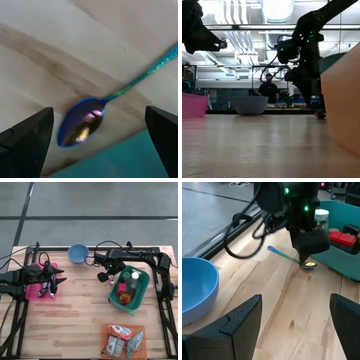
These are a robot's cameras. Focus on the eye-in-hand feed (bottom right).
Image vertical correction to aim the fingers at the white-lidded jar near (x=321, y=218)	up
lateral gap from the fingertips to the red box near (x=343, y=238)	right 14.5 centimetres
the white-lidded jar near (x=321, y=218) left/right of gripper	right
